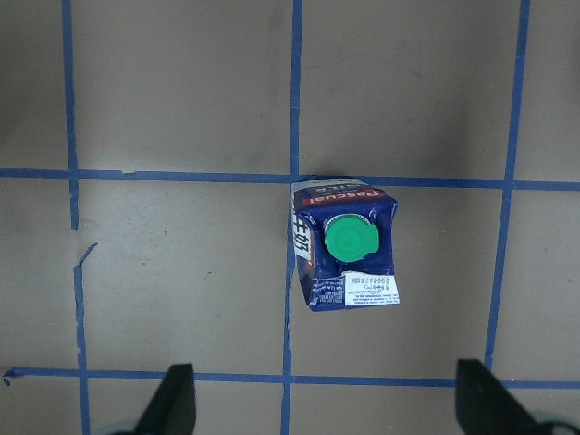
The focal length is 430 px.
<question>In this picture, how far from the camera is the spot at pixel [277, 142]? Give it in centimetres. No need to be exact.</question>
<answer>The camera is separated from the spot at pixel [277, 142] by 47 centimetres.</answer>
<question>Could you tell me how far apart the spot at pixel [239, 51] and the spot at pixel [409, 375] really are? Give it in centimetres. No need to be exact.</question>
<answer>The spot at pixel [239, 51] and the spot at pixel [409, 375] sit about 42 centimetres from each other.</answer>
<question>How far is the spot at pixel [239, 51] from me, looking through this camera? Give it in centimetres. No need to be exact.</question>
<answer>The spot at pixel [239, 51] has a depth from the camera of 46 centimetres.</answer>
<question>If I'm looking through this camera, how far away is the spot at pixel [261, 278]? Give it in centimetres. No need to be exact.</question>
<answer>The distance from the camera to the spot at pixel [261, 278] is 50 centimetres.</answer>
<question>The spot at pixel [400, 205] — depth? Give it in centimetres. No need to be exact.</question>
<answer>Relative to the camera, the spot at pixel [400, 205] sits at a depth of 48 centimetres.</answer>
